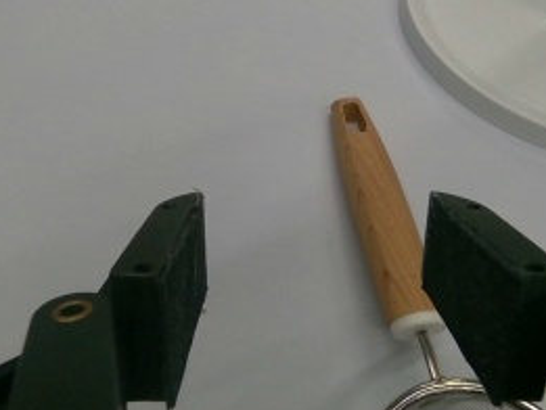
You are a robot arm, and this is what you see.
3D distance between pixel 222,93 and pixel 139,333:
182mm
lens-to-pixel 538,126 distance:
226mm
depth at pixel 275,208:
200mm
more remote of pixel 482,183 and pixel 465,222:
pixel 482,183
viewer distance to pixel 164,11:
270mm
